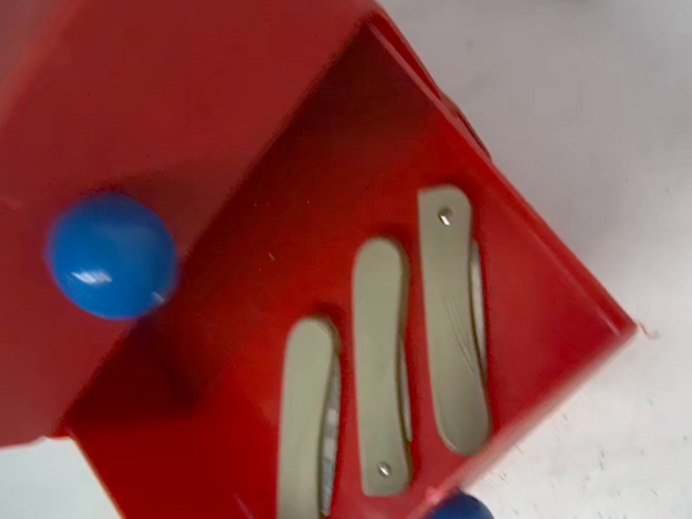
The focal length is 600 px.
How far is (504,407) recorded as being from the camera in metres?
0.222

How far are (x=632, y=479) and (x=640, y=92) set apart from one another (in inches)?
7.15

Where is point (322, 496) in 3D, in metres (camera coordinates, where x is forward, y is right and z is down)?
(0.255, -0.010, 0.096)

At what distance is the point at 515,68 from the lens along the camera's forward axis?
1.086 feet

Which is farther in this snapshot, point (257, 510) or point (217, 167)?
point (257, 510)

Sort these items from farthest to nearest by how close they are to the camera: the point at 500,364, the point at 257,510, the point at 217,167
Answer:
1. the point at 257,510
2. the point at 500,364
3. the point at 217,167

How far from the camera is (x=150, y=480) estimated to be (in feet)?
0.841

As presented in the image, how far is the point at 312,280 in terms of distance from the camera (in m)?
0.276

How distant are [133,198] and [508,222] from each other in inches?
5.13

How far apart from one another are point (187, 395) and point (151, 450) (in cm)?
3.7

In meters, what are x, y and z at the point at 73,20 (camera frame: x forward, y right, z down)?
(0.147, -0.055, -0.045)

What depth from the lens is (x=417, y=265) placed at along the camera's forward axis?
0.251 meters

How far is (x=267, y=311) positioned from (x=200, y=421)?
0.060 metres

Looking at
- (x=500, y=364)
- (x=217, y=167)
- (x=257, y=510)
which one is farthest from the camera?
(x=257, y=510)

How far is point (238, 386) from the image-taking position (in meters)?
0.289

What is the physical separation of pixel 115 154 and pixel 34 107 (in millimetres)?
21

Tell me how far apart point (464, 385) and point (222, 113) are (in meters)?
0.121

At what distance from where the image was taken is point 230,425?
288mm

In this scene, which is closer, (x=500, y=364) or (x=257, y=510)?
(x=500, y=364)

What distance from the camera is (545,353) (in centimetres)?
21.8

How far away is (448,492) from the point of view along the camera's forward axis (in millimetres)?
189

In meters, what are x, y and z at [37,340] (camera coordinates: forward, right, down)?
(0.195, -0.088, 0.024)
